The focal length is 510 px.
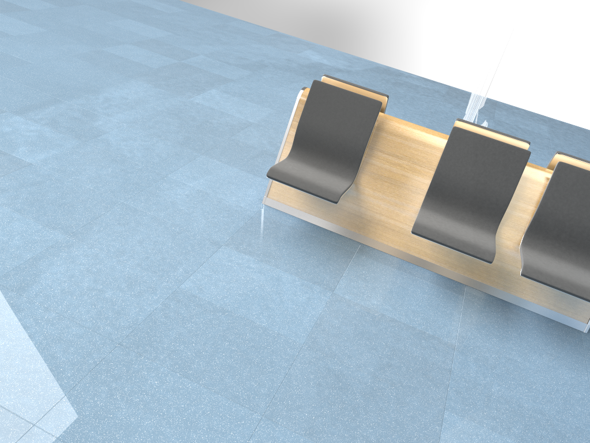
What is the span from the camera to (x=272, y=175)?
3.24 m

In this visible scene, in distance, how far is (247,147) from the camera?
175 inches

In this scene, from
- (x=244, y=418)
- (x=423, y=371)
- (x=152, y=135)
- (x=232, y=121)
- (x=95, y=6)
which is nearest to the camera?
(x=244, y=418)

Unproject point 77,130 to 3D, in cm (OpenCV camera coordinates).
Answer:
(-172, -72, 403)

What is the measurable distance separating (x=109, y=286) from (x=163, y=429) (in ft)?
2.93

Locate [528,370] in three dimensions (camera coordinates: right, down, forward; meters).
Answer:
(1.28, 0.81, 2.79)

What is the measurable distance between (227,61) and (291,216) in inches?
142

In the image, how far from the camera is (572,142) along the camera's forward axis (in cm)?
677

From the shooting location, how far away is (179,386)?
2217 mm

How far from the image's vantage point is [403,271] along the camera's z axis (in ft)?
11.0

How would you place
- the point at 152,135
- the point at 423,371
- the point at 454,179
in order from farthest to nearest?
the point at 152,135 > the point at 454,179 > the point at 423,371

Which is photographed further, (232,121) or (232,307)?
(232,121)

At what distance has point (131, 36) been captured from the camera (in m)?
6.53

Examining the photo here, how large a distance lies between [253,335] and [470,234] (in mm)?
1475

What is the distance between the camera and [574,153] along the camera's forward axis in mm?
6377

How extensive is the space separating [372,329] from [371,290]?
0.35m

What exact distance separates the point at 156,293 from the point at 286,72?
4.62 meters

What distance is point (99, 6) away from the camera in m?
7.48

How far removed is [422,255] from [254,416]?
1.72m

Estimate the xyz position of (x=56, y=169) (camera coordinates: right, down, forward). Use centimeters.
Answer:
(-162, -35, 348)

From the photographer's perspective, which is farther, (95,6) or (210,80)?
(95,6)

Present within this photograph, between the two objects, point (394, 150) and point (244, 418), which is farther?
point (394, 150)

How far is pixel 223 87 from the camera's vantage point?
5.63 m
